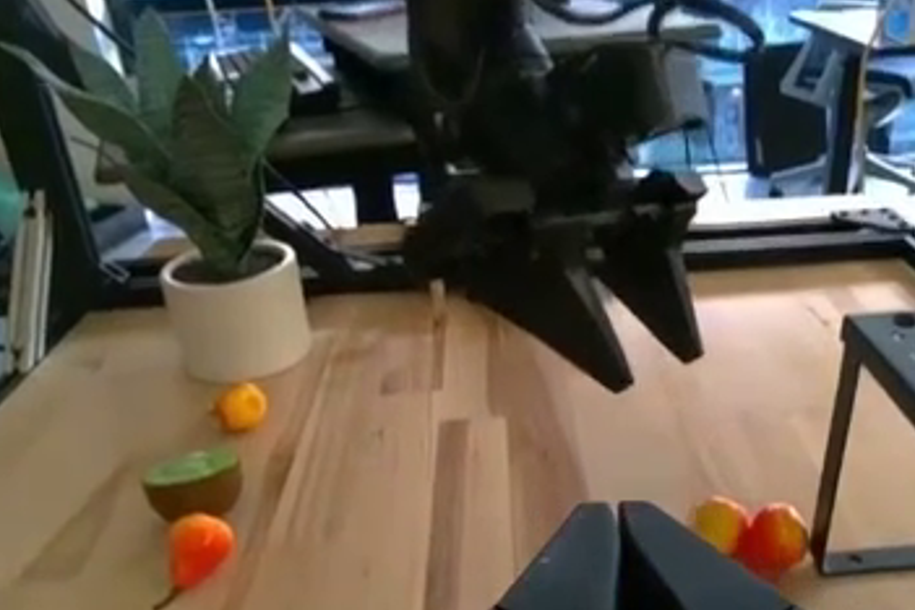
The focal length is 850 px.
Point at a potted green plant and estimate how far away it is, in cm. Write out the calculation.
Position in the image: (183, 126)
Edge pixels: (136, 22), (309, 334)
Apparent size = √((309 − 136)² + (334 − 22)²) = 357 px
True size ≈ 23.8 cm
Depth = focal length × true size ÷ apparent size = 850 × 23.8 ÷ 357 = 56.7 cm
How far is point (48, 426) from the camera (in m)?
0.57
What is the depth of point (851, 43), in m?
2.43
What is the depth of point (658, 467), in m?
0.50
